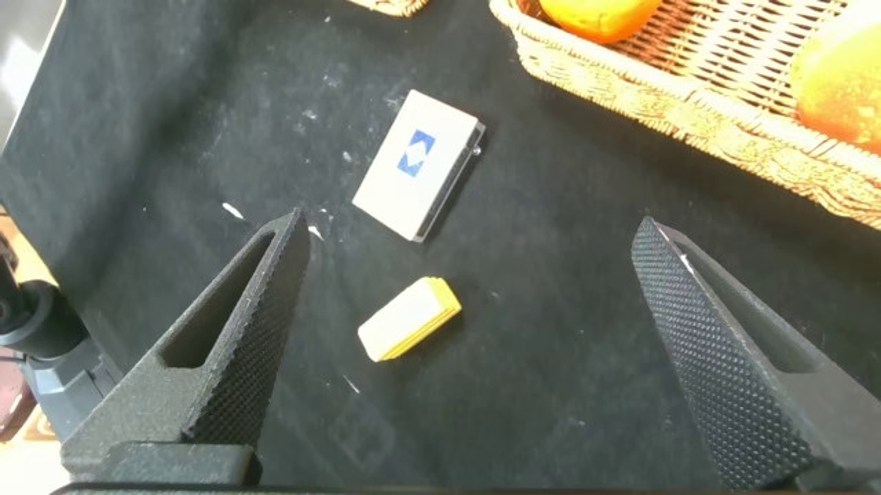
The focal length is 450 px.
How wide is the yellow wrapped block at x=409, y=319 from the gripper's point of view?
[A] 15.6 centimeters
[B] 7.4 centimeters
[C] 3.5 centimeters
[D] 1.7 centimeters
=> C
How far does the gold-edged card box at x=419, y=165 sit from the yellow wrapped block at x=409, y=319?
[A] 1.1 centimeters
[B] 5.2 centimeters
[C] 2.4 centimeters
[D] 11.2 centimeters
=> D
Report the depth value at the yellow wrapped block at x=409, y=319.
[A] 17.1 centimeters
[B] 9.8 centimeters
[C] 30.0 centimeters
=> C
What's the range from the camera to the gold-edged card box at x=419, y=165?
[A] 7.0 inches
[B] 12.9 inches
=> B
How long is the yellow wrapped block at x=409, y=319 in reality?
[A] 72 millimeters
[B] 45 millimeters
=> A
